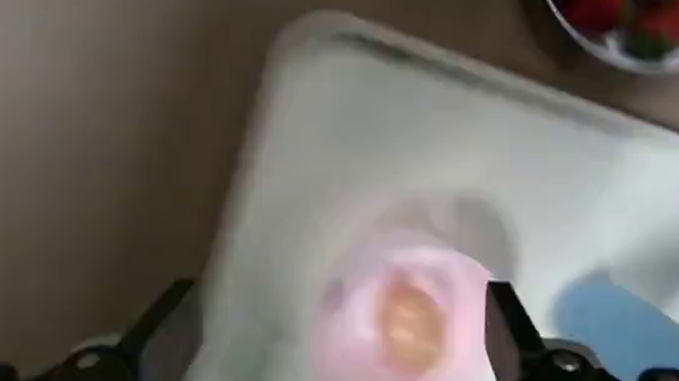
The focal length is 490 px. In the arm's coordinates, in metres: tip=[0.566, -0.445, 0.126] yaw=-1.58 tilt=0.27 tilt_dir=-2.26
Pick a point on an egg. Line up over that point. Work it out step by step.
Egg: pixel (408, 321)
Going straight down, the gripper lands at: (313, 157)
Offset right in the image ≈ 0.054 m
Offset up in the image ≈ -0.113 m
Image right, in the arm's axes = (cos(yaw), sin(yaw)) = (cos(-1.58), sin(-1.58)) = (-0.009, -1.000)
Image up, in the arm's axes = (-sin(yaw), cos(yaw)) = (1.000, -0.009)
Move = offset right × image right + offset up × image up = 0.054 × (-0.009, -1.000) + (-0.113) × (1.000, -0.009) = (-0.113, -0.053) m
Target = tip + move = (0.566, -0.445) + (-0.113, -0.053) = (0.453, -0.498) m
Length of the move = √((-0.113)² + (-0.053)²) = 0.125 m
Already lined up (within 0.02 m)? 0.125 ≥ 0.02, so no
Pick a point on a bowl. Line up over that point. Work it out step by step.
Bowl: pixel (383, 351)
Going straight down, the gripper lands at: (313, 157)
Offset right in the image ≈ 0.037 m
Offset up in the image ≈ -0.131 m
Image right, in the arm's axes = (cos(yaw), sin(yaw)) = (cos(-1.58), sin(-1.58)) = (-0.009, -1.000)
Image up, in the arm's axes = (-sin(yaw), cos(yaw)) = (1.000, -0.009)
Move = offset right × image right + offset up × image up = 0.037 × (-0.009, -1.000) + (-0.131) × (1.000, -0.009) = (-0.131, -0.036) m
Target = tip + move = (0.566, -0.445) + (-0.131, -0.036) = (0.435, -0.481) m
Length of the move = √((-0.131)² + (-0.036)²) = 0.136 m
Already lined up (within 0.02 m)? 0.136 ≥ 0.02, so no
